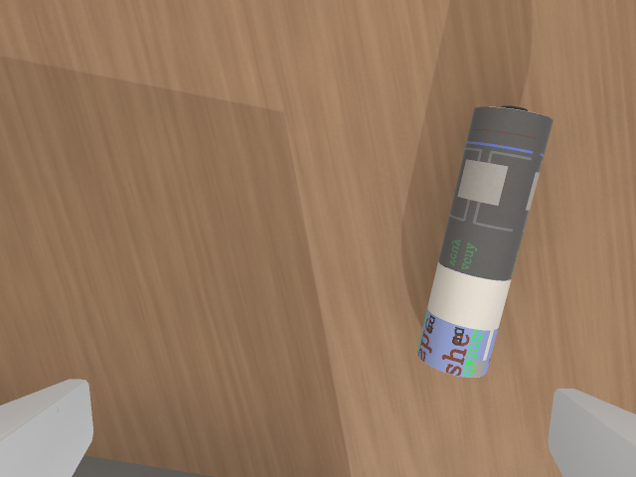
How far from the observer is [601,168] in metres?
0.13

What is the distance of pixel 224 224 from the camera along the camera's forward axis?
0.437ft

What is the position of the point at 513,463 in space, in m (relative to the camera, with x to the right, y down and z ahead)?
(0.058, 0.067, 0.148)

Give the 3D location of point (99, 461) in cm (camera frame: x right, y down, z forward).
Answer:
(-6.4, 6.5, 14.5)

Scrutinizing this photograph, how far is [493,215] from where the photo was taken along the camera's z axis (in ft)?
0.38

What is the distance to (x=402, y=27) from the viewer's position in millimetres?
124

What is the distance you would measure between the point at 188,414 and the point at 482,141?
0.11 metres

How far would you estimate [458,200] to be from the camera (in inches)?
4.76

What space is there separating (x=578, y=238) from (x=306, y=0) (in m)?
0.10

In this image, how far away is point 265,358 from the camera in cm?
14.1

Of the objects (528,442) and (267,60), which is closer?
(267,60)

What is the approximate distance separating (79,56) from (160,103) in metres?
0.02

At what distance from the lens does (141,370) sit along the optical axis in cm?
14.1

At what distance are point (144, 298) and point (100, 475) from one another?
0.05 m

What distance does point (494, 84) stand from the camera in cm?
12.7
